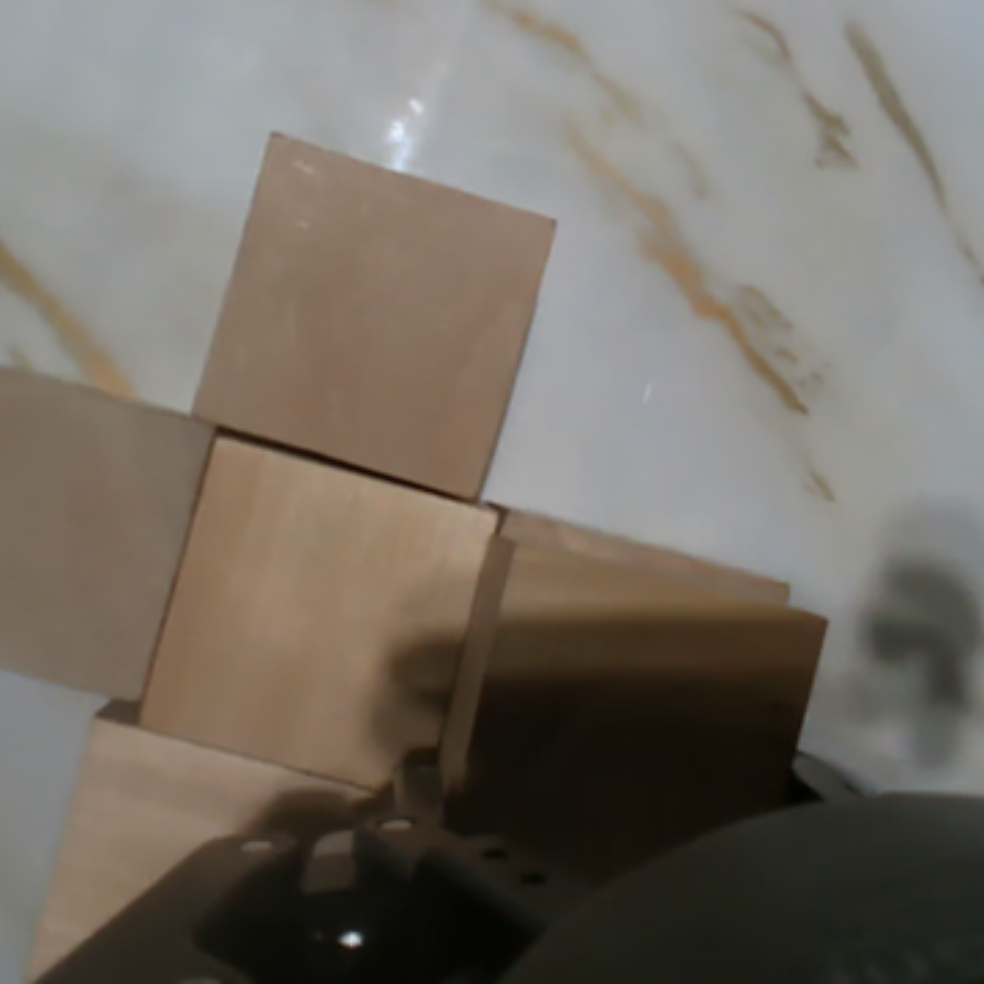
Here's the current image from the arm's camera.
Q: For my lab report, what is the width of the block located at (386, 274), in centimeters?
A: 5.8 centimeters
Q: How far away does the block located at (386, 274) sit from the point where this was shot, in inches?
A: 9.4 inches
